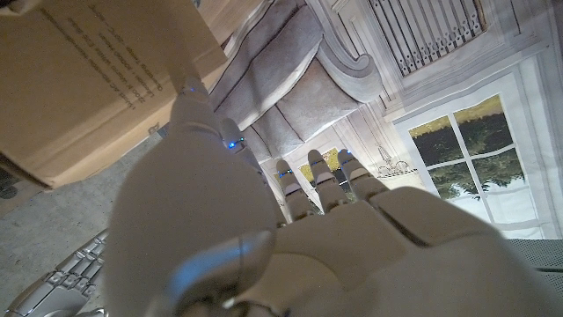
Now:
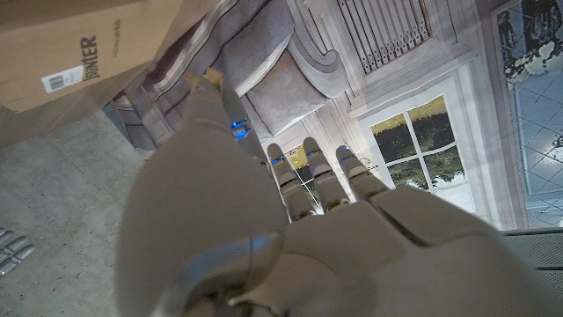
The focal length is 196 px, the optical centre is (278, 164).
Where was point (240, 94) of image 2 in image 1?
[270, 105]
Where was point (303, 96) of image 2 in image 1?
[333, 102]
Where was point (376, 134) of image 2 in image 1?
[416, 137]
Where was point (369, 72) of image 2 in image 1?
[407, 74]
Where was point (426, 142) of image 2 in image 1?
[475, 145]
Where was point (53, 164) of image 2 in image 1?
[116, 174]
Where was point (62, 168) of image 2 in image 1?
[123, 177]
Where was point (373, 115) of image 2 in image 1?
[412, 119]
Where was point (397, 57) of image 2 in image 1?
[441, 57]
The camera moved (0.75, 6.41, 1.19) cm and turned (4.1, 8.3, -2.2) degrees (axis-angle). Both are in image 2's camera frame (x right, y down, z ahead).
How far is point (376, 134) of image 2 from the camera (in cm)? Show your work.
In image 1: (416, 137)
Lens distortion: small
Without the rotation = (416, 137) rotated by (-4.1, -8.3, 2.2) degrees = (377, 157)
Parallax in y = 157 − 134 = 23 px
Pixels from centre = 157 − 164 = -7 px
Depth = (focal length × move down − pixels from centre × move ahead) ÷ parallax = (196 × 6.41 − (-7) × 1.19) ÷ 23 = (1256.36 − (-8.33)) ÷ 23 = 1264.69 ÷ 23 = 55.0 cm
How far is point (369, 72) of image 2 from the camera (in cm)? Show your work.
In image 1: (407, 74)
Lens distortion: small, but non-square pixels can throw off triangulation
Depth ≈ 48.1 cm
